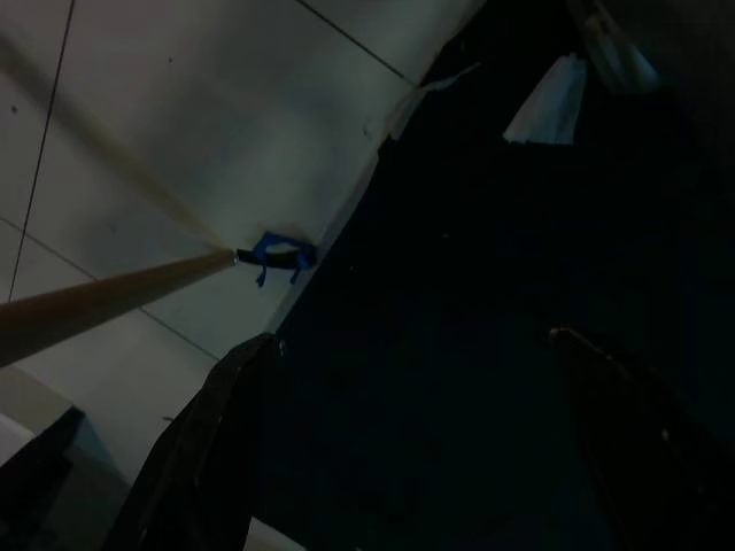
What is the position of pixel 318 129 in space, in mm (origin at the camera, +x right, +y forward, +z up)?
(-44, 390, 121)

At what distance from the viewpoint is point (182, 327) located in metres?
0.533

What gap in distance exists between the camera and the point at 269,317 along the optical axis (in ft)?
1.625

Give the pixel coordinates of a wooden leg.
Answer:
(105, 301)

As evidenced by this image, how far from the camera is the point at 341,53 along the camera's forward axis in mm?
357

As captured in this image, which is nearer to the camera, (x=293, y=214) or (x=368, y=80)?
(x=368, y=80)

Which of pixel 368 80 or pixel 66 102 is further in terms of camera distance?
pixel 66 102

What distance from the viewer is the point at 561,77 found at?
32.7 centimetres

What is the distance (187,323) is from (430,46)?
15.07 inches

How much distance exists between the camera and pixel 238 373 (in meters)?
0.085

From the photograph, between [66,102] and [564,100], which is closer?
[564,100]

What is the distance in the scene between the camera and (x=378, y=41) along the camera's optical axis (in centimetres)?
34.7

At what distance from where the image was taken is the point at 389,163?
0.388m

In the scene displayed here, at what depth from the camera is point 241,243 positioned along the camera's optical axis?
46.3 centimetres

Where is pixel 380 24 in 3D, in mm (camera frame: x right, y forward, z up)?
(7, 341, 183)

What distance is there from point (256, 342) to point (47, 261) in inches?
21.53

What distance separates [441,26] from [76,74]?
32.3 cm

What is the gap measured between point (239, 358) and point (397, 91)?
12.47 inches
